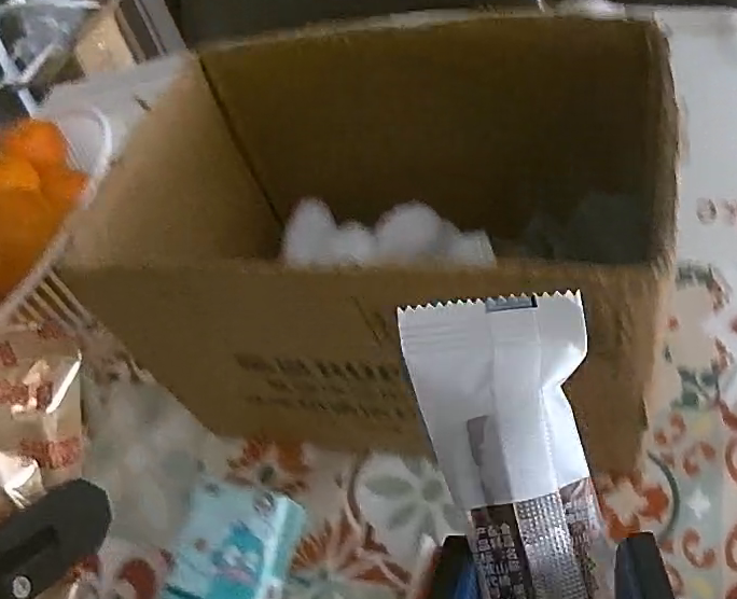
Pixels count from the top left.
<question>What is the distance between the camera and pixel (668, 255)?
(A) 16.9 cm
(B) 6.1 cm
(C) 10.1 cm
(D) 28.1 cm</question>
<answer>(A) 16.9 cm</answer>
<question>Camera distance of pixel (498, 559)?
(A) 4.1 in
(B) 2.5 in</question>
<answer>(A) 4.1 in</answer>
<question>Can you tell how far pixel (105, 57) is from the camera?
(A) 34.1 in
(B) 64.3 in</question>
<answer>(B) 64.3 in</answer>
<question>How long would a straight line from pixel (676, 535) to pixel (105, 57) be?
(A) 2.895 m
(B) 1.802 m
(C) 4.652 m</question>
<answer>(B) 1.802 m</answer>
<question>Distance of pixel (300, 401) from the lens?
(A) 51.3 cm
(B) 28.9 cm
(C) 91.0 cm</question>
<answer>(B) 28.9 cm</answer>
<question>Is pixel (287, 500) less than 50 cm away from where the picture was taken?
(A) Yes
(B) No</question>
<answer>(A) Yes</answer>
